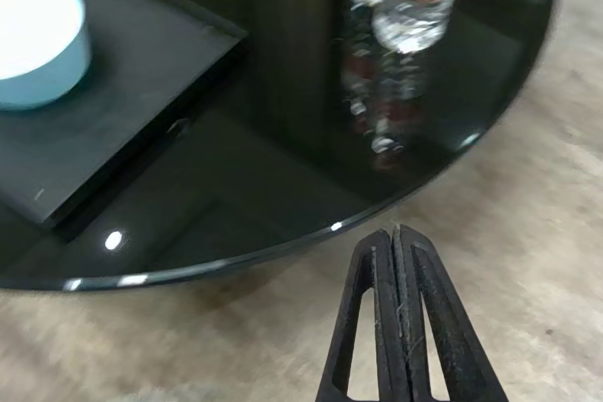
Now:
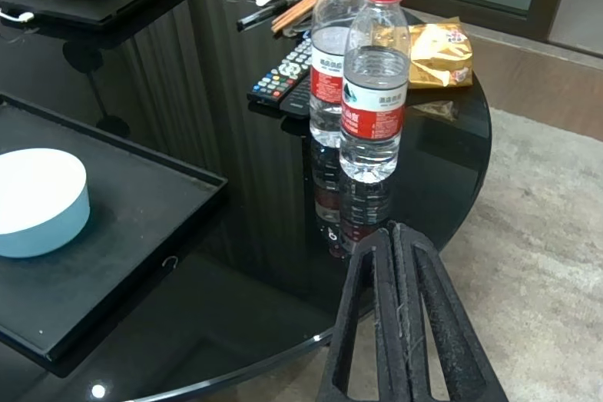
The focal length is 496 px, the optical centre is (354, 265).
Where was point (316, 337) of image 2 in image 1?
[333, 227]
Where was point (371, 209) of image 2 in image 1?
[407, 82]
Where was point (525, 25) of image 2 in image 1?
out of view
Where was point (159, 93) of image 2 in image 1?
out of view
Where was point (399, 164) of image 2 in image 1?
[447, 30]
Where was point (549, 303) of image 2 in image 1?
[577, 201]
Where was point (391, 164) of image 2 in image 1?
[437, 29]
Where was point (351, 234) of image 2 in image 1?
[382, 109]
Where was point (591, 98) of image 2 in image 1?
out of view
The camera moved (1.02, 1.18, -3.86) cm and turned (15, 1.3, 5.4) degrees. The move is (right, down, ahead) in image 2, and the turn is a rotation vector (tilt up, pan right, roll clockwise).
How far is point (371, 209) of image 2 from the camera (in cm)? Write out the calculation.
Same point in image 1: (407, 82)
Lens distortion: small
With the camera's turn undone = (407, 82) rotated by (-15, -1.3, -5.4) degrees = (382, 216)
Parallax in x = 382 - 371 = 11 px
Pixels from centre = 382 - 354 = 28 px
Depth = (focal length * move right - pixels from centre * move ahead) / parallax = (496 * 1.02 - 28 * (-3.86)) / 11 = (505.92 - (-108.08)) / 11 = 614 / 11 = 55.8 cm
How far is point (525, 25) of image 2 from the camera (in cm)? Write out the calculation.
Same point in image 1: out of view, so can't triangulate
Depth ~ 175.6 cm
